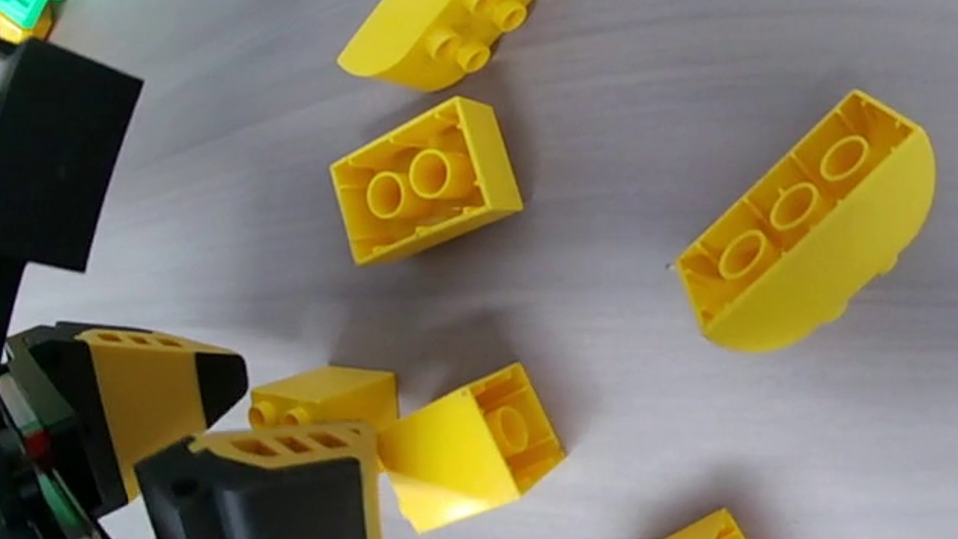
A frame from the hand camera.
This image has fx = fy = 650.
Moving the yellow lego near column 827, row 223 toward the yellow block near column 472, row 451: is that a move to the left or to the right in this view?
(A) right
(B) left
(B) left
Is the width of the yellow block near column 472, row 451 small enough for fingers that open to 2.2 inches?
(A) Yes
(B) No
(A) Yes
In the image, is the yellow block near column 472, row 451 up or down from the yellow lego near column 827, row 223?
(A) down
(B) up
(A) down
